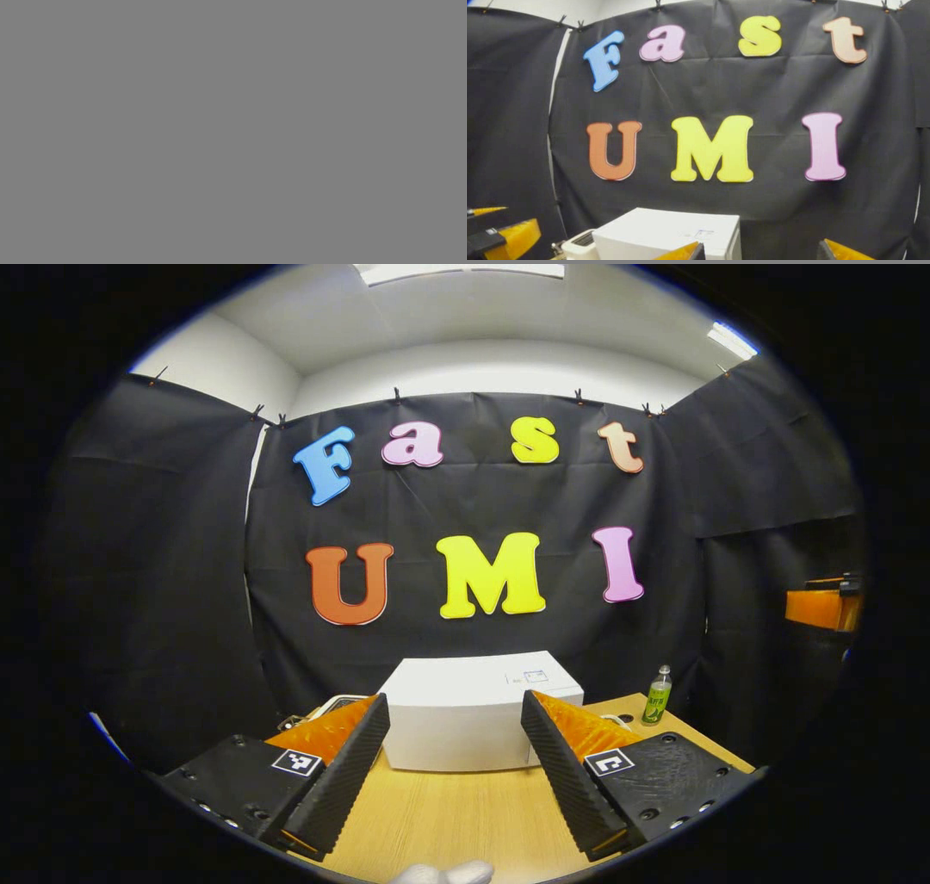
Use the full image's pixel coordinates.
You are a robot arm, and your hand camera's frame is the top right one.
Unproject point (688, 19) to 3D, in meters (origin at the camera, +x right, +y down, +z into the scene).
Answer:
(-0.083, -0.617, 1.037)

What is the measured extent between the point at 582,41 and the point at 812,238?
65.39 inches

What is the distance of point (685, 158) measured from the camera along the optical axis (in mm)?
1001

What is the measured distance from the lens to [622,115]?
1055mm

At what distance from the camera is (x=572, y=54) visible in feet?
3.82

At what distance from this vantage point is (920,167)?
24.46 inches

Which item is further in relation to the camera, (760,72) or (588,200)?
(588,200)

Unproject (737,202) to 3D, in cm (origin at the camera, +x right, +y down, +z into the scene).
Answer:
(15.9, 34.3, 91.5)

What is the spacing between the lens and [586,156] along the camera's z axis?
42.86 inches

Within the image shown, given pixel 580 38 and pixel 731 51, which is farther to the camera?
pixel 580 38

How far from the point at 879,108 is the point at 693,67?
83.6 cm

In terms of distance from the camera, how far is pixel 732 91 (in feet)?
3.18

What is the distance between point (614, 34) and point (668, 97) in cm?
54.7

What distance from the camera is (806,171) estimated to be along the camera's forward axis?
32.77 inches

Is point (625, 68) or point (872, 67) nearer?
point (872, 67)

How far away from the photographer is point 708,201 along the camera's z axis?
95.6 centimetres

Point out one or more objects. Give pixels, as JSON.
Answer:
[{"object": "microwave oven", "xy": [673, 245]}]

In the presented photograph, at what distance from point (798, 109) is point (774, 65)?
24.2 cm
